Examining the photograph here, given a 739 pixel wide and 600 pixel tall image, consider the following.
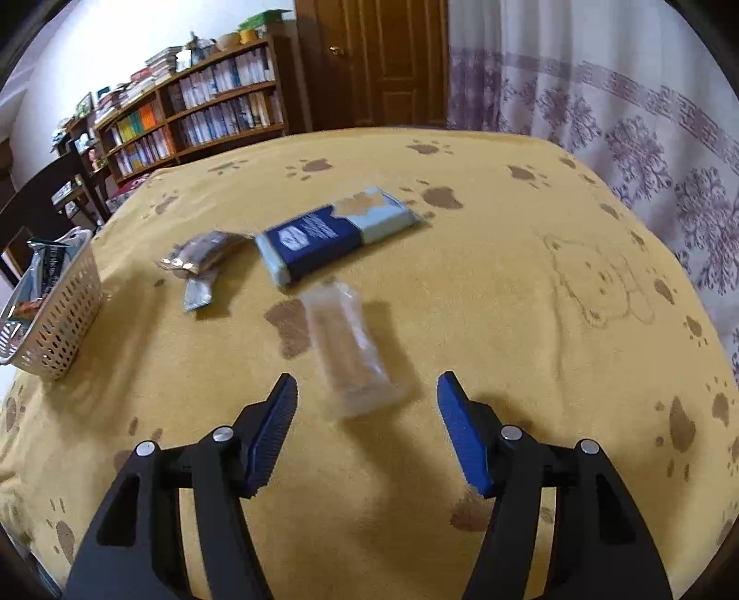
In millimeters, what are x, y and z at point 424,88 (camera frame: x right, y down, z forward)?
(309, -1169, 1189)

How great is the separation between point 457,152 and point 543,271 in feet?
0.764

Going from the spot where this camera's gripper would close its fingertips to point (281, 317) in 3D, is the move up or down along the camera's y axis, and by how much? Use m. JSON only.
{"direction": "up", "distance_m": 0.028}

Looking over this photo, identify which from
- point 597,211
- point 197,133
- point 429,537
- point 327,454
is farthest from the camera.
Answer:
point 197,133

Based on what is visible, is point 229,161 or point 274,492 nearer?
point 274,492

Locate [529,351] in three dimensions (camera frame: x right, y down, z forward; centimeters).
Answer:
(9.5, 2.7, 14.6)

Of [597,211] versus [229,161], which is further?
[229,161]

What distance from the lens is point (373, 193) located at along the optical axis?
233 millimetres

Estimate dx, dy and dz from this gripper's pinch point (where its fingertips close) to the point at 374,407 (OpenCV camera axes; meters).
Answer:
(0.002, 0.015, 0.006)

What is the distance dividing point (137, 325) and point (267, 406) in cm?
18.5

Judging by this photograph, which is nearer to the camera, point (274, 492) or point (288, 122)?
point (274, 492)

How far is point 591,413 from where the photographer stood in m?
0.114

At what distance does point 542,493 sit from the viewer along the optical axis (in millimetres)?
95

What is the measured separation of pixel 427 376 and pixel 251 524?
0.119 meters

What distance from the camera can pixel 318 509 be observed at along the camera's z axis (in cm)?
10.4

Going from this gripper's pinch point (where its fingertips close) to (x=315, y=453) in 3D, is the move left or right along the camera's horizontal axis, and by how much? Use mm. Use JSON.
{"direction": "left", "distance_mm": 26}

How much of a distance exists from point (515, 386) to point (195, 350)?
198 millimetres

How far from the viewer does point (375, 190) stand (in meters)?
0.237

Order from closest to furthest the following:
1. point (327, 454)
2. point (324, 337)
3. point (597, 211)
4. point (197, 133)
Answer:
point (327, 454) → point (324, 337) → point (597, 211) → point (197, 133)

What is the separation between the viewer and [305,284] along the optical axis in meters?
0.193

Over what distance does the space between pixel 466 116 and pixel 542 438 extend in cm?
132.9

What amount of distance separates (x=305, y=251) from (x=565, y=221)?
0.816 ft

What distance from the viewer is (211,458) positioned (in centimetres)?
6.1

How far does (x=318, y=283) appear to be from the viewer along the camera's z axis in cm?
19.3

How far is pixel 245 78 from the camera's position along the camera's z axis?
1049 millimetres

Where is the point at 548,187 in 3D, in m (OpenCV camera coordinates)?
(0.219, -0.141, 0.271)

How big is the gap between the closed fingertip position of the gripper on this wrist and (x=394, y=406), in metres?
0.020
